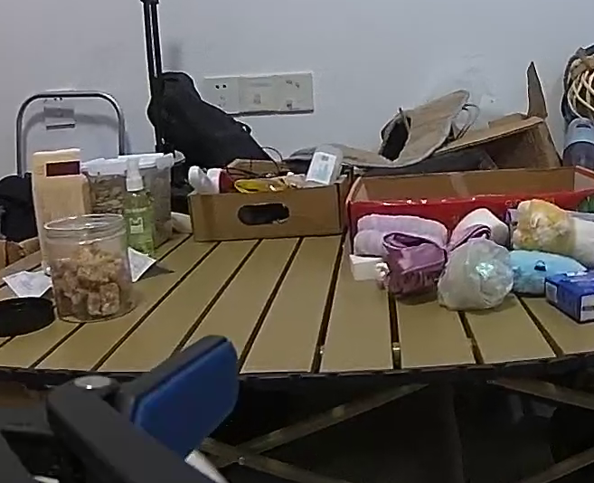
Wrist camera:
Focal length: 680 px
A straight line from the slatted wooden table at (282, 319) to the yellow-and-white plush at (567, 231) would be 27.7 cm long.
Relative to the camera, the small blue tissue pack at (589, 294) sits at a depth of 51.1 cm.
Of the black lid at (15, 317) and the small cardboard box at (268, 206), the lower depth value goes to the black lid.
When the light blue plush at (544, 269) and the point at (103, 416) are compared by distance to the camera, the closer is the point at (103, 416).
